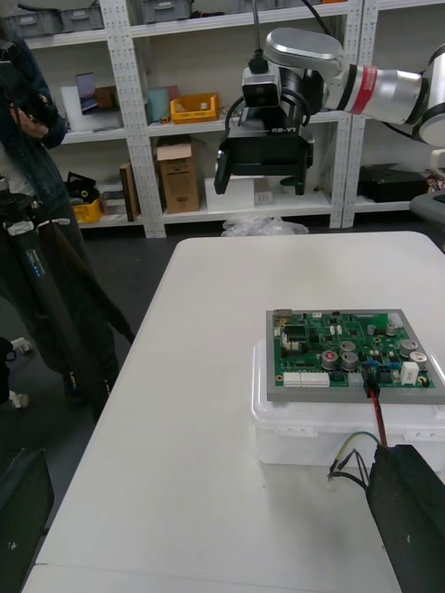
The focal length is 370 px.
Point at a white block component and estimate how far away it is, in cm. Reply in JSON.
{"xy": [408, 373], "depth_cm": 39.6}
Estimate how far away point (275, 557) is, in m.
0.405
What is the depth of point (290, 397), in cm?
41.6
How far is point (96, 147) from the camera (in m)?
2.835
